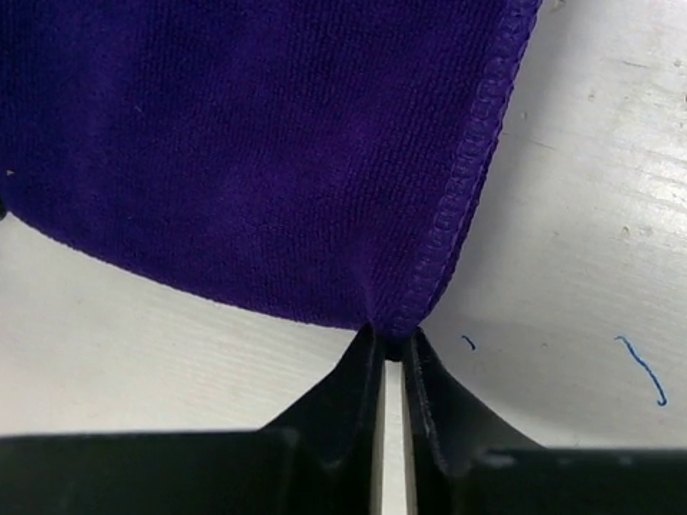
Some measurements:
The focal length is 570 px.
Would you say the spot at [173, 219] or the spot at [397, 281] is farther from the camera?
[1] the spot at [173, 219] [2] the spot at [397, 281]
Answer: [1]
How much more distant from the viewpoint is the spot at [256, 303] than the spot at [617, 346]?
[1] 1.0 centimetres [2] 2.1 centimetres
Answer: [2]
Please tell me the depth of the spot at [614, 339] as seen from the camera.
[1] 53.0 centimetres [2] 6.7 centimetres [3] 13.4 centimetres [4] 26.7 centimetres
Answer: [3]
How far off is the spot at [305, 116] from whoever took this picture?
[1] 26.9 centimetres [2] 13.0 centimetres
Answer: [2]
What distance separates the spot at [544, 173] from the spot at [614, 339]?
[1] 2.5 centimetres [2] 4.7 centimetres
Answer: [2]
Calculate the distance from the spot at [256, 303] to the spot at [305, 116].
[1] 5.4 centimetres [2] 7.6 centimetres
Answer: [1]
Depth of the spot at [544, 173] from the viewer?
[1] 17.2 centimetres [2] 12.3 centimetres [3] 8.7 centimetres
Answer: [2]
